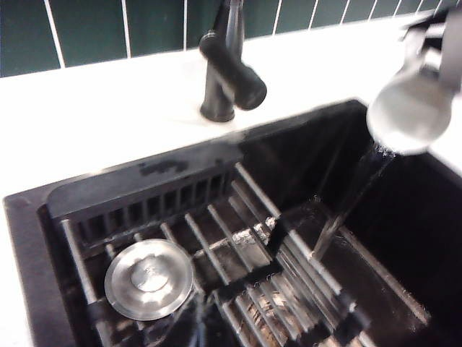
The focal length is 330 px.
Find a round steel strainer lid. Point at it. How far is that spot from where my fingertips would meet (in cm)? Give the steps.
Where the fingertips would meet: pixel (205, 305), depth ≈ 9.5 cm
Round steel strainer lid: pixel (148, 281), depth ≈ 32.5 cm
Forward = object depth - fingertip depth = 32.5 - 9.5 = 23.0 cm
Right of the fingertips ≈ -7.9 cm
Down from the fingertips ≈ 6.8 cm
Total distance = √(forward² + right² + down²) = √(23.0² + (-7.9)² + 6.8²) = 25.3 cm
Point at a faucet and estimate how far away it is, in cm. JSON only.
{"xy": [233, 84], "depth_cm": 34.6}
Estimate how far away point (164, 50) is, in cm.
43.4
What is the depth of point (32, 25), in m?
0.335
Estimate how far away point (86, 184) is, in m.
0.329
